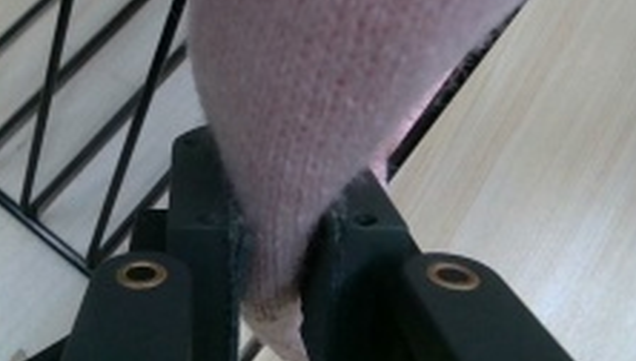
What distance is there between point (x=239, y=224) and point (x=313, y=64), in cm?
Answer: 2.8cm
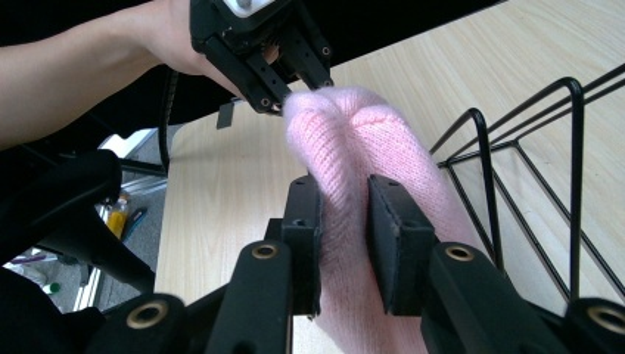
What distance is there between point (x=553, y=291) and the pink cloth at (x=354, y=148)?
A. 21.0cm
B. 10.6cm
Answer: A. 21.0cm
